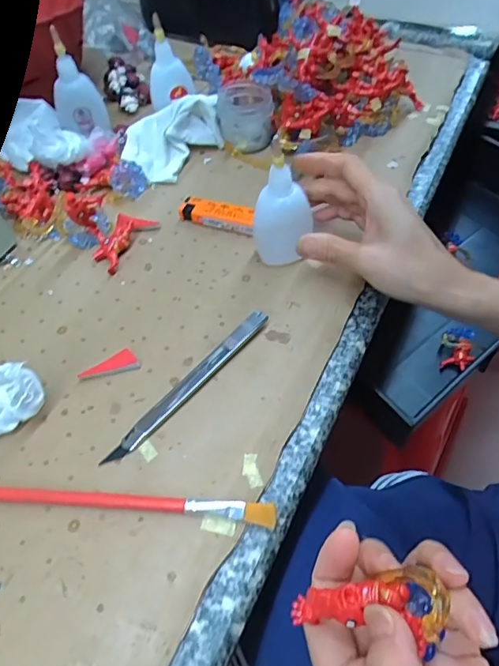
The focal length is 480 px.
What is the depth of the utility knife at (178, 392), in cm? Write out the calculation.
Opposite edges: (107, 463), (265, 313)
Actual span parallel to the image plane ~ 14.2 cm
Span in the image = sqrt((265 - 107)**2 + (463 - 313)**2) = 218 px
Distance from the camera = focal length * actual span / span in the image = 480 * 14.2 / 218 = 31.3 cm
